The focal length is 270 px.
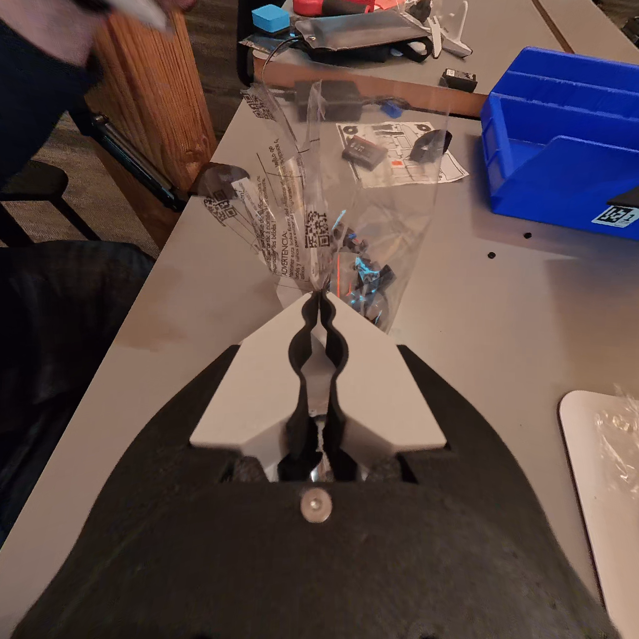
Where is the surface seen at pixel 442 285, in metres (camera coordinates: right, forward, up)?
(0.137, 0.298, 0.038)

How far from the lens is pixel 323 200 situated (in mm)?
137

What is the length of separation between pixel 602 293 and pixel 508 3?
834mm

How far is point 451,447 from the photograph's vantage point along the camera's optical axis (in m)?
0.063

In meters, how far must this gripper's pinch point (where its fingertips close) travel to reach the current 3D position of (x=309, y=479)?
0.147

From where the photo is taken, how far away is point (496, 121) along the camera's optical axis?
0.363 meters

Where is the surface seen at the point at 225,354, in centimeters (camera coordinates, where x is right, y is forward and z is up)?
(-3.1, 9.0, -1.2)

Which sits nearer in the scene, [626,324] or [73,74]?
[73,74]

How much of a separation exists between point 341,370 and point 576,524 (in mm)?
261

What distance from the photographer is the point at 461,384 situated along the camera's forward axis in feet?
0.813

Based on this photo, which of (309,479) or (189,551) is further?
(309,479)

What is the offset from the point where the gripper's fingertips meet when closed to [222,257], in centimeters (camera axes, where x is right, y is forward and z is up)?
(-10.8, 14.4, 5.4)

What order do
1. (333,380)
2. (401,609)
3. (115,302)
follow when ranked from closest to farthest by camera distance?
1. (401,609)
2. (333,380)
3. (115,302)

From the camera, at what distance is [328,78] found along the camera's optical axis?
1.448 feet

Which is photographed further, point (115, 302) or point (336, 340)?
point (115, 302)

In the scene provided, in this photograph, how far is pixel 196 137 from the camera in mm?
547

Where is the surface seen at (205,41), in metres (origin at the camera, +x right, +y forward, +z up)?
(-0.905, 2.122, 2.201)

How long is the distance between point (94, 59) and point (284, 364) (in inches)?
11.97

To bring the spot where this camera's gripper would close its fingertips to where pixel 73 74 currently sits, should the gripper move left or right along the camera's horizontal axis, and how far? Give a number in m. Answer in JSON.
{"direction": "left", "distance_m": 0.185}

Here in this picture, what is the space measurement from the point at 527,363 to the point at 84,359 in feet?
1.678

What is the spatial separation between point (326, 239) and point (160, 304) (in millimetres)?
206

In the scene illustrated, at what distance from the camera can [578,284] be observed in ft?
1.018

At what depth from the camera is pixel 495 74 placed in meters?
0.470

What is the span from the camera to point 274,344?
94 millimetres

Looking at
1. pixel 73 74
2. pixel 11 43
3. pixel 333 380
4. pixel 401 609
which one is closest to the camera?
pixel 401 609

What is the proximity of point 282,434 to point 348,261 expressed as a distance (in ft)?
0.380

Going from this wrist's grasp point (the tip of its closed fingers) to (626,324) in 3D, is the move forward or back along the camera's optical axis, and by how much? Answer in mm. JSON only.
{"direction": "forward", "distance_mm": 137}
